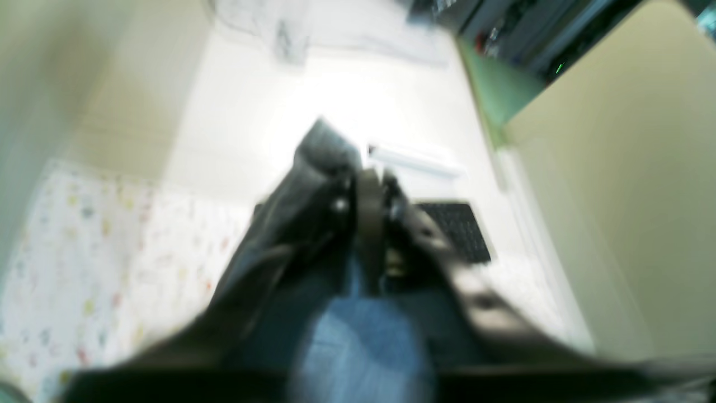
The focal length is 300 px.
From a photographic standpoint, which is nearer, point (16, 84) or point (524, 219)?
point (16, 84)

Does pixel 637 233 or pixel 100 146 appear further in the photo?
pixel 637 233

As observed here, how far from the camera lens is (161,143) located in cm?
42.1

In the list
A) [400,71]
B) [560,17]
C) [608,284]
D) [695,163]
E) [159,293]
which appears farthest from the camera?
[560,17]

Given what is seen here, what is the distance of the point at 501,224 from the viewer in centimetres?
59.1

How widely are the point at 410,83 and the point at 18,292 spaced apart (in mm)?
734

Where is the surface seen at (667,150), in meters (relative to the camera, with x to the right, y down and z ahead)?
(0.518, -0.092, 0.511)

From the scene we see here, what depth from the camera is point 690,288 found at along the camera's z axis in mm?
480

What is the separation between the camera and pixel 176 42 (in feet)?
1.724

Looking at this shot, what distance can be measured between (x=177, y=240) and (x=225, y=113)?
0.225 m

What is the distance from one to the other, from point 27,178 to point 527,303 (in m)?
0.712

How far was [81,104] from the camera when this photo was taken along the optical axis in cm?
40.6

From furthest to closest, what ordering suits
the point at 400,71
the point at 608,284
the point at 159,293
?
the point at 400,71, the point at 608,284, the point at 159,293

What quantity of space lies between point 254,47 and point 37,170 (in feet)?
1.312

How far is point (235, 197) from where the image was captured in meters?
0.420

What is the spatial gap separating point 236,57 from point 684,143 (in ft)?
2.571

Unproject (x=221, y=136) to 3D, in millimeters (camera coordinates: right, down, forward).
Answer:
(-217, -104, 462)

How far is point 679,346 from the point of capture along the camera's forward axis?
48.9 centimetres

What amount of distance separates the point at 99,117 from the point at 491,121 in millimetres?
785

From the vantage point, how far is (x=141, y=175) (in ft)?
1.276

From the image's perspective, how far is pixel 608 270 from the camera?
58.7 centimetres

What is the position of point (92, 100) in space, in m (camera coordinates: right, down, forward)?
(-0.376, -0.144, 0.415)

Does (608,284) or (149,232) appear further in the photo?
(608,284)
